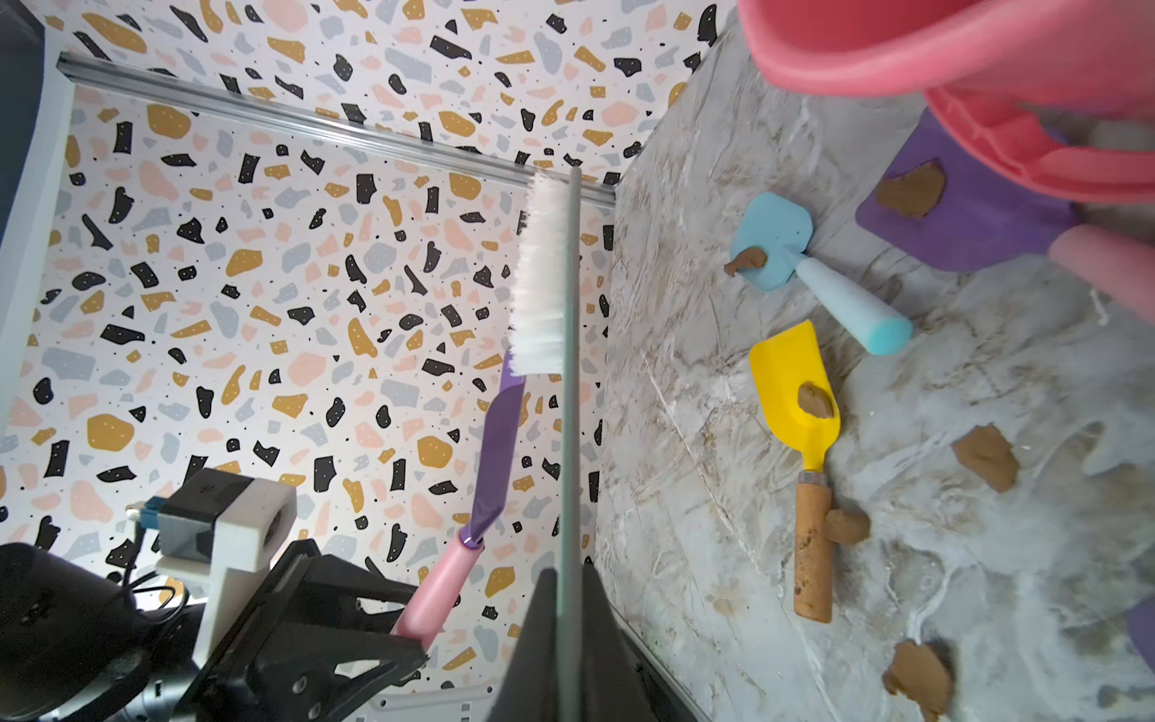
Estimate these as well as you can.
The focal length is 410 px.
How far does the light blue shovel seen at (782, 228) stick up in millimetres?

31 mm

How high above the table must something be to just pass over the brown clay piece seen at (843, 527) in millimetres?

16 mm

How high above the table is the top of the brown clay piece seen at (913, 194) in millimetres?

24 mm

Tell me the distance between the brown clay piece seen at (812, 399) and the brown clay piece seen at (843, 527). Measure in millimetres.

83 mm

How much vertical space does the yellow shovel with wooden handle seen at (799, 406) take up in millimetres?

31 mm

